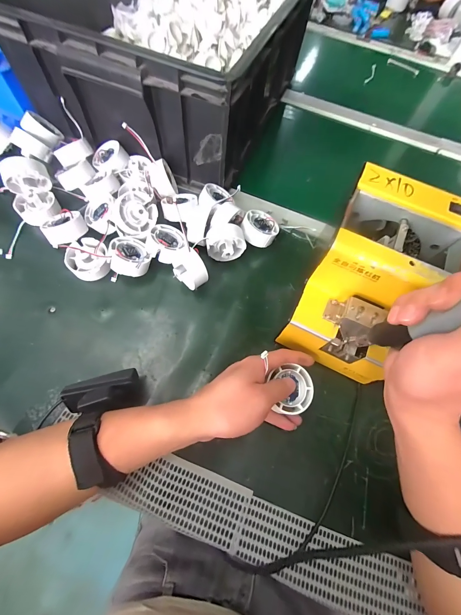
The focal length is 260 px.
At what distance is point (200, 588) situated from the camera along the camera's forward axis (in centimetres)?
35.3

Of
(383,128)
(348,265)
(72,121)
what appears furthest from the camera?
(383,128)

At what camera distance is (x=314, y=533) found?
0.256 meters

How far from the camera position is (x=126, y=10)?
1.558 feet

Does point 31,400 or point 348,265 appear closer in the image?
point 348,265

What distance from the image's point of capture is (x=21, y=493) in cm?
21.4

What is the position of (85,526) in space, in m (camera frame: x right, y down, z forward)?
(-0.488, 0.735, 0.879)

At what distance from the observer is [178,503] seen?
0.874 ft

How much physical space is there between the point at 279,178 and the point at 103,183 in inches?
33.44

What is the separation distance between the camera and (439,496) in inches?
7.64

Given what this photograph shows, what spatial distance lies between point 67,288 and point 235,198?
281 millimetres

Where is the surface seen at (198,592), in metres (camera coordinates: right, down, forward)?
(-0.043, 0.378, 0.348)

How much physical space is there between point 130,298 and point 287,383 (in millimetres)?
236

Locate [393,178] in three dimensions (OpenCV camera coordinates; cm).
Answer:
(16.7, -13.2, 26.9)

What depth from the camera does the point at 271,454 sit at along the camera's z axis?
292 mm

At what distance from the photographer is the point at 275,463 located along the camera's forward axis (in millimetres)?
288

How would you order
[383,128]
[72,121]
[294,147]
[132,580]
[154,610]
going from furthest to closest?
[294,147] → [383,128] → [72,121] → [132,580] → [154,610]

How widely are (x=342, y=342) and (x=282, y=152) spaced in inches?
38.62

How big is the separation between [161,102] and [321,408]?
45.4cm

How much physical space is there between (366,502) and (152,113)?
53.8 centimetres

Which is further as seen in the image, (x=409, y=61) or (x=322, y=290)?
(x=409, y=61)

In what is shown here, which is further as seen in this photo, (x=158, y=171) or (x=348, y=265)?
(x=158, y=171)

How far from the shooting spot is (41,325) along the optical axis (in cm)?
33.8
